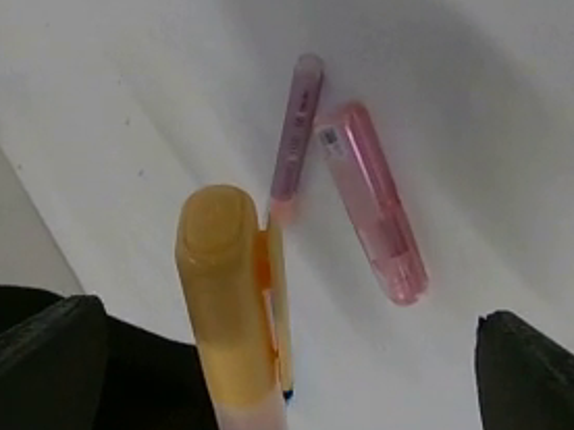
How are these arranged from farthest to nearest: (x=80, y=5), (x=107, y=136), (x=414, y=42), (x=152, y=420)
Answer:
(x=107, y=136) > (x=80, y=5) > (x=414, y=42) > (x=152, y=420)

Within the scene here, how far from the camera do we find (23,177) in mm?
856

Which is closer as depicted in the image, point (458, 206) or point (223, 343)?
point (223, 343)

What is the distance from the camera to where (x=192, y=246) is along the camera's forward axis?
14.7 centimetres

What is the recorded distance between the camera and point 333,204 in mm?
365

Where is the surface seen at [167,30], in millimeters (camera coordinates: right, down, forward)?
(-63, -98, 439)

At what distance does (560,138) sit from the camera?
242mm

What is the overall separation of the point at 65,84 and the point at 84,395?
516 millimetres

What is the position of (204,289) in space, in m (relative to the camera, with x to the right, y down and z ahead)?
(-0.015, 0.013, 0.148)

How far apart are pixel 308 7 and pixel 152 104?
193mm

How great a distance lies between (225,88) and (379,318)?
0.453 feet

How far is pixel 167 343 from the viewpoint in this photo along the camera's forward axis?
0.20 meters

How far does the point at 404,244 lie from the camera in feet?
1.05

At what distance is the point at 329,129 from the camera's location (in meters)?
0.32

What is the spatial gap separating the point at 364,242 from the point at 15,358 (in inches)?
9.04

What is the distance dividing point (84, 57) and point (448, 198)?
0.35 m

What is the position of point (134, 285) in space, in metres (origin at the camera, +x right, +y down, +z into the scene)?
(-0.125, 0.058, 0.675)

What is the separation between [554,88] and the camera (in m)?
0.24

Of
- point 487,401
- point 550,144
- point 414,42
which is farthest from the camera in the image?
point 414,42

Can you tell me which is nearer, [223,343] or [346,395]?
[223,343]

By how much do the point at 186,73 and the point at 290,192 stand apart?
0.333 feet

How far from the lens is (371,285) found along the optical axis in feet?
1.19

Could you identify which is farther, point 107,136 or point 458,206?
point 107,136
